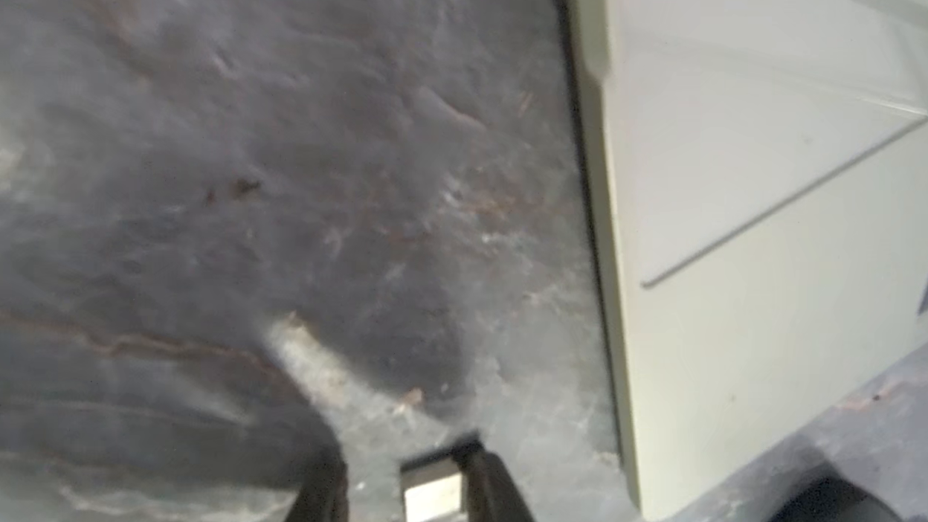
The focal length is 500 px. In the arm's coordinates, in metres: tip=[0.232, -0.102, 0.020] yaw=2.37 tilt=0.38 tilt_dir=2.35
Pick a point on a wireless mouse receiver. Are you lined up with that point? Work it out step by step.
Wireless mouse receiver: at (433, 496)
Spot straight below the gripper: (384, 452)
Offset right in the image ≈ 0.010 m
Offset up in the image ≈ -0.016 m
Image right, in the arm's axes = (cos(yaw), sin(yaw)) = (cos(2.37), sin(2.37)) = (-0.717, 0.697)
Image up, in the arm's axes = (-sin(yaw), cos(yaw)) = (-0.697, -0.717)
Move = offset right · image right + offset up · image up = 0.010 · (-0.717, 0.697) + (-0.016) · (-0.697, -0.717) = (0.004, 0.018) m
Target = tip + move = (0.232, -0.102) + (0.004, 0.018) = (0.236, -0.084) m
Distance to move = √(0.004² + 0.018²) = 0.018 m
Lined up (within 0.02 m)? 0.018 < 0.02, so yes
